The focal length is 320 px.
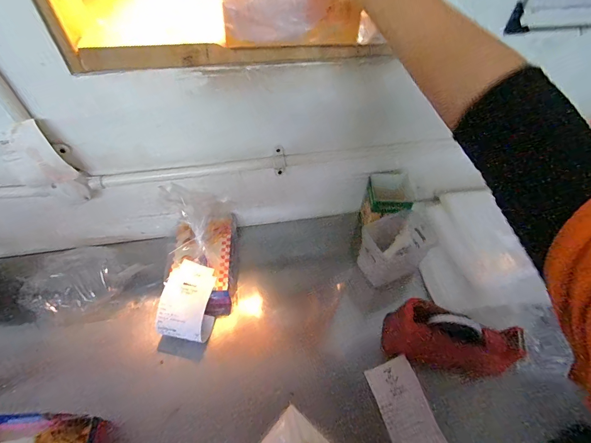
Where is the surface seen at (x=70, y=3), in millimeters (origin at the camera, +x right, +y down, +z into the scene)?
(-288, -278, 406)

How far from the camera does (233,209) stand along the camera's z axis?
68.2 cm

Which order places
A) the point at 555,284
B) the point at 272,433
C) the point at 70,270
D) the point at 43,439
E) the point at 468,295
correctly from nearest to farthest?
the point at 555,284, the point at 272,433, the point at 43,439, the point at 70,270, the point at 468,295

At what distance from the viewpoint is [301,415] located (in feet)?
1.346

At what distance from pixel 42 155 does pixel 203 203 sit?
257mm

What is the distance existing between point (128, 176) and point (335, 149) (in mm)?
381

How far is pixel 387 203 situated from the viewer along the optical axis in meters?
0.650

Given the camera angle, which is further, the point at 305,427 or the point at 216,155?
the point at 216,155

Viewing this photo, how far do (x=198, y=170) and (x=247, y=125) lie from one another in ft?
0.421

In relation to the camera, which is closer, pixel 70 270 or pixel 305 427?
pixel 305 427

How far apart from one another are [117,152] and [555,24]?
727 millimetres

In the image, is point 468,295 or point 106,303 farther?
point 468,295

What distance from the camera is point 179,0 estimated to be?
480mm

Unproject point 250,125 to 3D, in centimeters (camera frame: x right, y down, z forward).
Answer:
(-7.7, -16.4, 54.4)

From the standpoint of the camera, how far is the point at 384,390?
0.521 meters

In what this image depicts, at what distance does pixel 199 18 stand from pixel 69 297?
0.526 m

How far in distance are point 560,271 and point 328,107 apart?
16.61 inches

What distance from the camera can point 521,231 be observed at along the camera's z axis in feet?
0.817

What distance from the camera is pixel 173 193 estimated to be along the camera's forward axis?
61.4cm

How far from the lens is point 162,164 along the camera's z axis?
1.865ft

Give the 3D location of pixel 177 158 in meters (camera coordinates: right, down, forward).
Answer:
(-0.210, -0.112, 0.567)

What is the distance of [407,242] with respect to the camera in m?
0.651

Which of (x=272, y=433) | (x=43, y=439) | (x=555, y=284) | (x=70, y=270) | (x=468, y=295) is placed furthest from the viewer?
(x=468, y=295)
